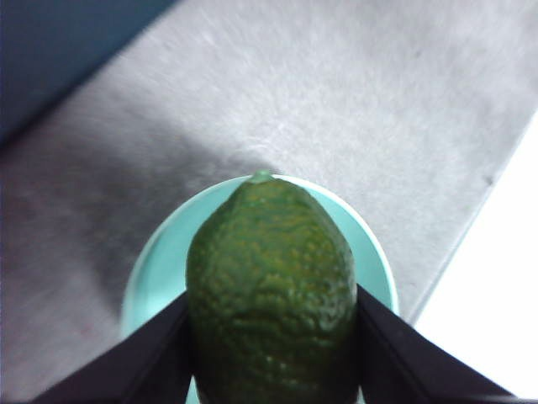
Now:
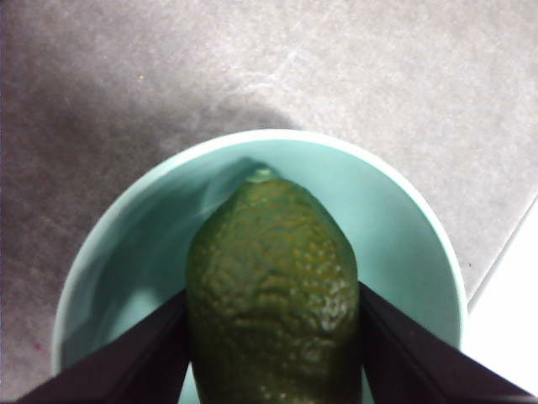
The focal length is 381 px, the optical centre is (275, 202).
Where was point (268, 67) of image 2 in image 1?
[264, 134]
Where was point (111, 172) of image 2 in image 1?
[150, 202]
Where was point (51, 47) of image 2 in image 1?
[115, 115]
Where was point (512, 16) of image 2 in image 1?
[440, 103]
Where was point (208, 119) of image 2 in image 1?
[220, 168]
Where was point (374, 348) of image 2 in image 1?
on the gripper
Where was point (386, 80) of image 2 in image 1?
[348, 145]
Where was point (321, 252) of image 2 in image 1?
moved
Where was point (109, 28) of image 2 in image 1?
[155, 104]
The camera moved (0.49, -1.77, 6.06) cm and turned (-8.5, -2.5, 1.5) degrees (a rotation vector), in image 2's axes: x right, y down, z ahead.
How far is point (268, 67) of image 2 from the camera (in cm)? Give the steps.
Match in image 1: (264, 134)
Lens distortion: small
Corrected for the turn = (264, 134) rotated by (8.5, 2.5, -1.5) degrees = (278, 74)
Parallax in x = 278 − 268 = 10 px
Pixels from centre = 278 − 275 = 3 px
Depth = (focal length × move right − pixels from centre × move ahead) / parallax = (381 × 0.49 − 3 × 6.06) / 10 = (186.69 − 18.18) / 10 = 168.51 / 10 = 16.9 cm
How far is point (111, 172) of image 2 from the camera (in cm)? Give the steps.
Match in image 1: (150, 202)
Lens distortion: small
Corrected for the turn = (150, 202) rotated by (8.5, 2.5, -1.5) degrees = (166, 149)
Parallax in x = 166 − 111 = 55 px
Pixels from centre = 166 − 275 = -109 px
Depth = (focal length × move right − pixels from centre × move ahead) / parallax = (381 × 0.49 − (-109) × 6.06) / 55 = (186.69 − (-660.54)) / 55 = 847.23 / 55 = 15.4 cm
